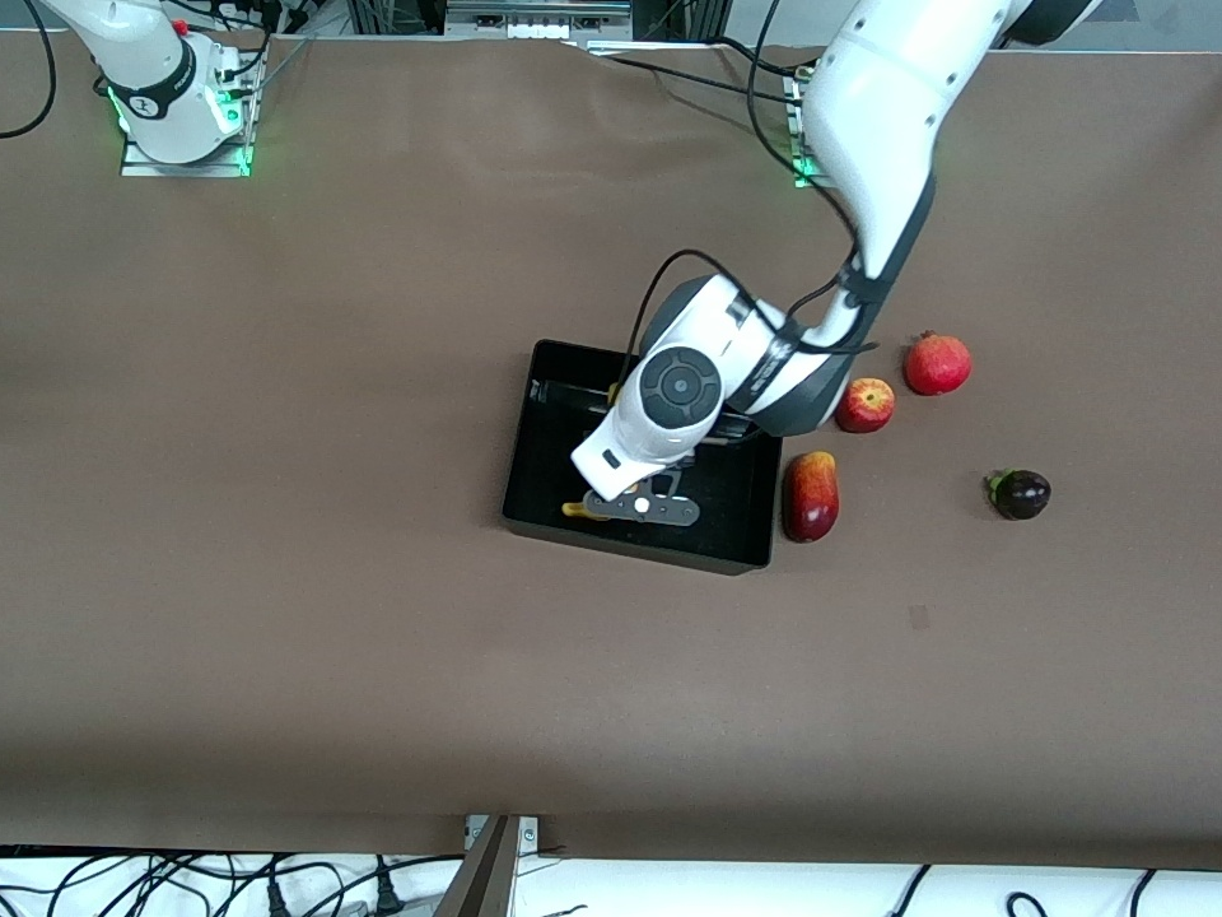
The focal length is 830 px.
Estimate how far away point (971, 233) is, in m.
1.22
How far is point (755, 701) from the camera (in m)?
1.01
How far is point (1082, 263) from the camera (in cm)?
121.2
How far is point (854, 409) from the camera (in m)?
1.08
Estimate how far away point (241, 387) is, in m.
1.15
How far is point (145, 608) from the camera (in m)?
1.05
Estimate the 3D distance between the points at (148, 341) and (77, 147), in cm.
36.3
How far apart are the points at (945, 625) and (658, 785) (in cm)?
41.4
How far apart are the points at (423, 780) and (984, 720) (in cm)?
68.0
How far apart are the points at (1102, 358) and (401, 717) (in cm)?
107.4
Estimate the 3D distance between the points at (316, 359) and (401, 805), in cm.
59.3
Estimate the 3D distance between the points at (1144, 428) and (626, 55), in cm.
92.2
